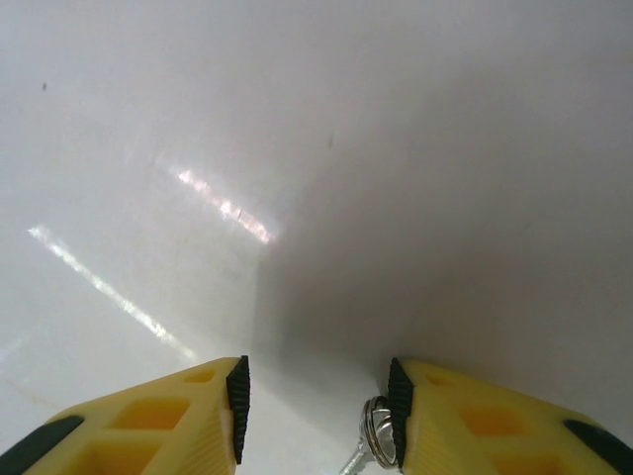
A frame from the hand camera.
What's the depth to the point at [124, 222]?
10.4 cm
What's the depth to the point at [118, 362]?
12.0 cm
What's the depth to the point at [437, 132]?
7.5 cm
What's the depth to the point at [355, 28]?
7.4 cm
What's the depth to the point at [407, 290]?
8.6 cm
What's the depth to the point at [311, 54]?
7.8 cm
